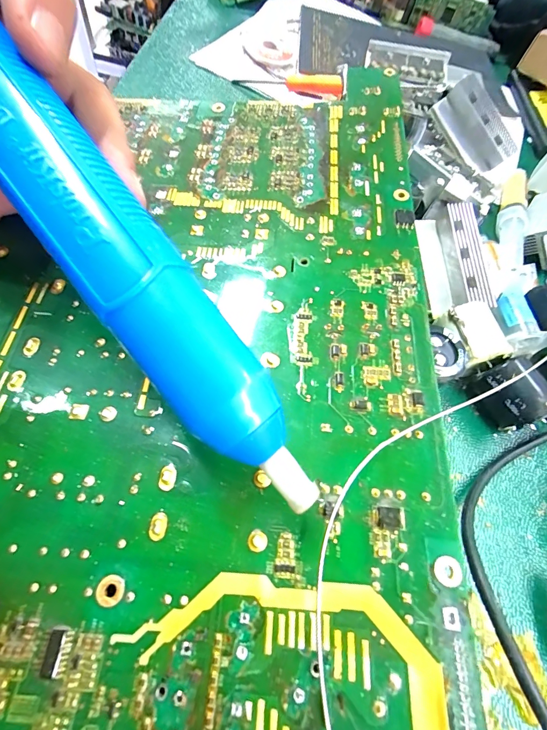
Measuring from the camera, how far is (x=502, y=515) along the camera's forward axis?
167 millimetres

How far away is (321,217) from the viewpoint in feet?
0.514

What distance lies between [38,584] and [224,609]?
5.2 cm

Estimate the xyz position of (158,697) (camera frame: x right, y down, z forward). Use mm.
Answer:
(-29, 83, 85)

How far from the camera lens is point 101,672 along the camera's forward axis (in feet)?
0.285

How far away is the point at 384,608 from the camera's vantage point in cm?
9.5

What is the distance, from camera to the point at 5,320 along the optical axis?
0.432 ft

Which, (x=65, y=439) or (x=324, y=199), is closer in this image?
(x=65, y=439)

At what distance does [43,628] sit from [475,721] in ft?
0.370

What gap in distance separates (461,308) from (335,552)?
0.147m

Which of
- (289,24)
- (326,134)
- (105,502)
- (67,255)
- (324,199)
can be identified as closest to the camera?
(67,255)

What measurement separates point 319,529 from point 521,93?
0.511 metres

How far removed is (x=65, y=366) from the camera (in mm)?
123

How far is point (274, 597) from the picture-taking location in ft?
0.313

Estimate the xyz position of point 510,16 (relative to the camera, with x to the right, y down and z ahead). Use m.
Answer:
(0.280, -0.411, 0.404)

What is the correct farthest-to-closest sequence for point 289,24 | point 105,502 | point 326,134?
1. point 289,24
2. point 326,134
3. point 105,502

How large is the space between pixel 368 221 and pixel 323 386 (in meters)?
0.085

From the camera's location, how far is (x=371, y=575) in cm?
9.8

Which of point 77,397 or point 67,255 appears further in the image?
point 77,397

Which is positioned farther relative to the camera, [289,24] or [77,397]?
[289,24]

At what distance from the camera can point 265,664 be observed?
89 mm

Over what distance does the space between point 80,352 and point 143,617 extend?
0.287 ft

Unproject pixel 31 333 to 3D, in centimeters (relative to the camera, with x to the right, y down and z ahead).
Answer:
(-9.1, -1.2, 12.9)
